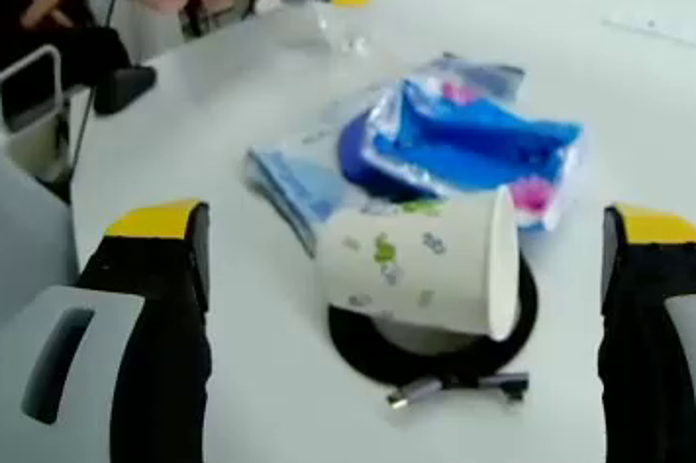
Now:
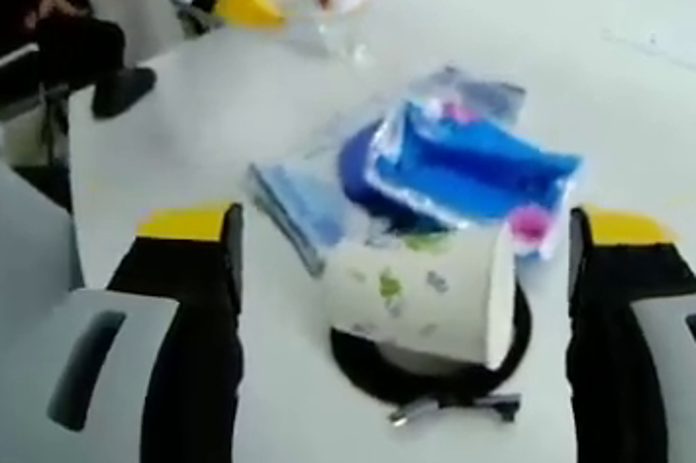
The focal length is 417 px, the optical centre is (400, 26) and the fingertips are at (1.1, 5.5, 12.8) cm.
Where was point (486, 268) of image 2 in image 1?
[485, 229]
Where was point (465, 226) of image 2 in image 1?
[464, 195]
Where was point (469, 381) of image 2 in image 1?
[473, 357]
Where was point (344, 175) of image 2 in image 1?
[342, 158]
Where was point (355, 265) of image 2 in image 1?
[350, 234]
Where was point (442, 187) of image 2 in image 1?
[441, 162]
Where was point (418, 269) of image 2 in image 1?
[414, 232]
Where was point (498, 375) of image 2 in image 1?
[504, 351]
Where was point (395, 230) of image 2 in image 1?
[393, 203]
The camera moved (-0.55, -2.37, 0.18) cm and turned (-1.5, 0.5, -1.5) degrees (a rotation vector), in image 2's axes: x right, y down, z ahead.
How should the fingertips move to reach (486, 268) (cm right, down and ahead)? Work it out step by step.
Same point in image 1: (485, 229)
Lens distortion: too large to triangulate
Estimated depth ~ 14.5 cm
Right of the camera ~ 3.5 cm
Down from the camera ~ 9.7 cm
From the fingertips = (right, down, depth) - fingertips = (3.5, 9.7, 14.5) - (1.1, 5.5, 12.8) = (2.4, 4.2, 1.7) cm
Would the fingertips close on that exact spot? no
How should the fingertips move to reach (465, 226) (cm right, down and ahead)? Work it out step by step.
Same point in image 1: (464, 195)
Lens distortion: too large to triangulate
Estimated depth ~ 22.6 cm
Right of the camera ~ 3.9 cm
Down from the camera ~ 11.9 cm
From the fingertips = (right, down, depth) - fingertips = (3.9, 11.9, 22.6) - (1.1, 5.5, 12.8) = (2.8, 6.4, 9.8) cm
Would the fingertips close on that exact spot? no
